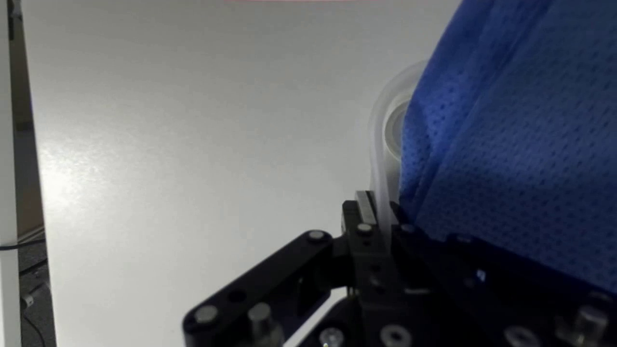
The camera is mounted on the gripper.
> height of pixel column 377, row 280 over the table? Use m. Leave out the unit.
0.104
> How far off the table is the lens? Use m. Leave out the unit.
0.189
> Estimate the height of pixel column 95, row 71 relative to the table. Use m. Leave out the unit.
0.000
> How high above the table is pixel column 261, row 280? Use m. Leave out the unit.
0.102
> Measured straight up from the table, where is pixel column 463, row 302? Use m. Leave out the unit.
0.112
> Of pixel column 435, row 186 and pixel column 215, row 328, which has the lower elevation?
pixel column 435, row 186
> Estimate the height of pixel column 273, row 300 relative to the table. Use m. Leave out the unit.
0.106
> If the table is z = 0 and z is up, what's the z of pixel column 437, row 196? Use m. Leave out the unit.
0.031
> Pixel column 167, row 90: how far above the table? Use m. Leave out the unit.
0.000
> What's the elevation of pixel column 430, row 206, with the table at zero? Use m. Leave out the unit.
0.031
